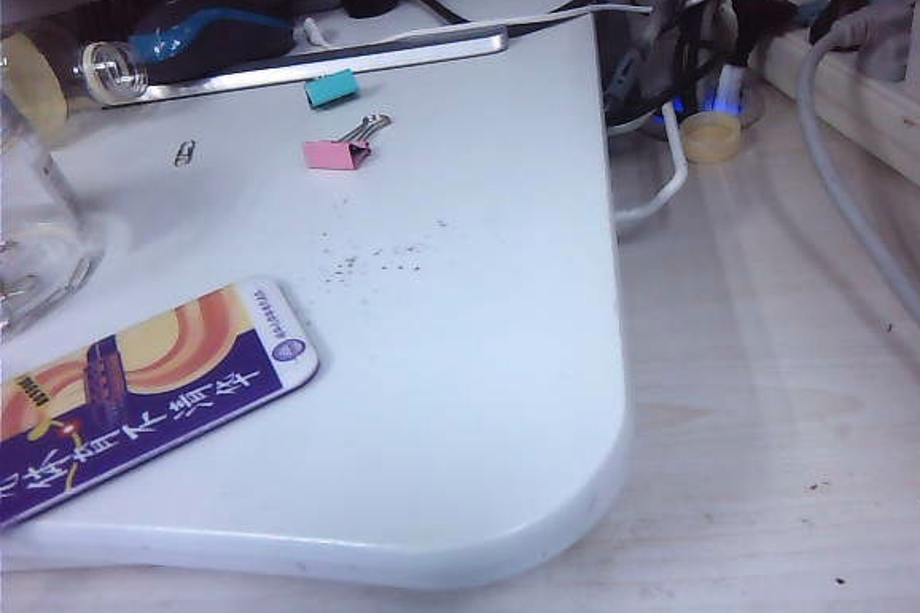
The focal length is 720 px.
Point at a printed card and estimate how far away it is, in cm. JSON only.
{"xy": [136, 390], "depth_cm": 22.6}
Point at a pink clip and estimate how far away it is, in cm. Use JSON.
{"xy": [336, 150], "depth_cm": 32.1}
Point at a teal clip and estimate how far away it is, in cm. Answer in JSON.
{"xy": [330, 86], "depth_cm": 37.4}
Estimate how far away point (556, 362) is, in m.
0.210
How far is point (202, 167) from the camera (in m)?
0.353
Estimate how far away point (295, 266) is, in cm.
27.2
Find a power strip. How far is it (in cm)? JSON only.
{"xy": [892, 89], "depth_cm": 34.2}
